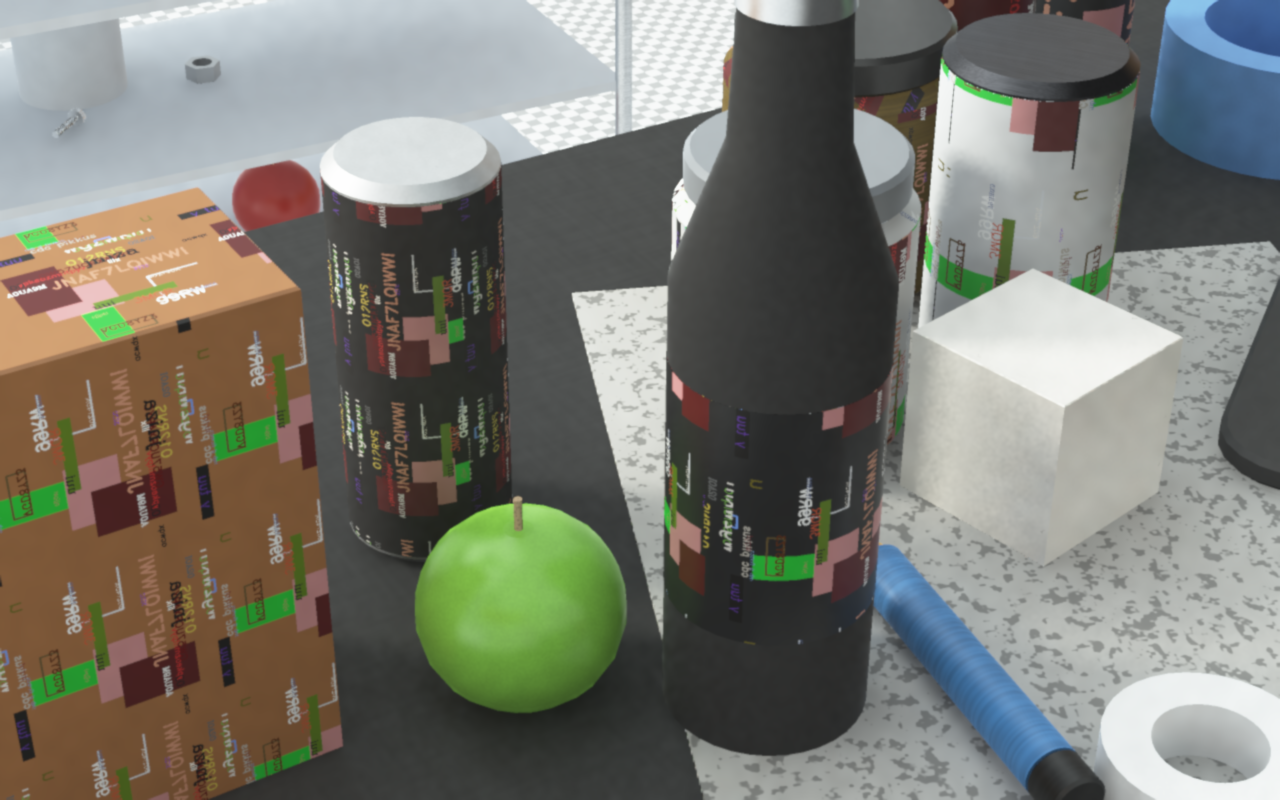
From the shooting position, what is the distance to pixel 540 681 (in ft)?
1.967

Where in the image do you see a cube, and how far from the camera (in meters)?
(1038,413), 0.662 meters

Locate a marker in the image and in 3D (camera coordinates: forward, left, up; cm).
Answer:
[980, 685], at (61.2, -9.6, -8.1)

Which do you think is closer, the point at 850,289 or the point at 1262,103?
the point at 850,289

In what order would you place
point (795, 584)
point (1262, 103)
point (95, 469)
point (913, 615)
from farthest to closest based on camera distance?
point (1262, 103), point (913, 615), point (795, 584), point (95, 469)

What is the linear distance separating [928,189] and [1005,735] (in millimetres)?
263

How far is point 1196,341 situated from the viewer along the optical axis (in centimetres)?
80.2

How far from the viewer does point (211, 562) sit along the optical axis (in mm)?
557

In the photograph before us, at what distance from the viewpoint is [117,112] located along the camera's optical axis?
1785 millimetres

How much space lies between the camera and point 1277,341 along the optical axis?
0.783m

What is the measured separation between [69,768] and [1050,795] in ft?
0.851

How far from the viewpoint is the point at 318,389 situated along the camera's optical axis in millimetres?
773

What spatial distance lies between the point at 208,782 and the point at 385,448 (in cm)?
12.0

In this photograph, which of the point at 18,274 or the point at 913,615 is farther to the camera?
the point at 913,615

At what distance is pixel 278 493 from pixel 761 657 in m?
0.139

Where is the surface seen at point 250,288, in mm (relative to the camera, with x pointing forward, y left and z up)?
(531, 96, 27)

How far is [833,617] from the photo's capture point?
589 mm

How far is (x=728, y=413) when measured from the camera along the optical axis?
55.2 cm

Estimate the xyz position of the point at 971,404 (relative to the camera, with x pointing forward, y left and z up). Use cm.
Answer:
(68.2, -10.5, -0.1)
